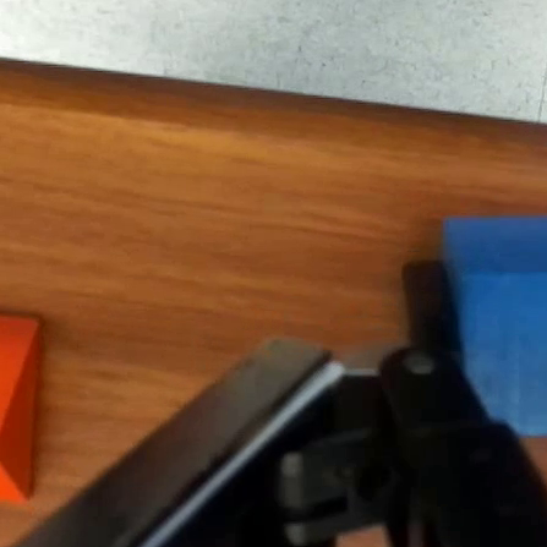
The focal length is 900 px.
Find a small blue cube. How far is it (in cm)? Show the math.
Pixel: (542, 273)
Edges: (541, 217), (541, 435)
Size in pixels = 435 − 217 = 218 px
True size ≈ 3.8 cm
Distance from the camera = focal length × true size ÷ size in pixels = 900 × 3.8 ÷ 218 = 15.7 cm
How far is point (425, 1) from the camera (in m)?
0.833
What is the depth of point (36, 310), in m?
0.178
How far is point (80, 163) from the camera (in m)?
0.173
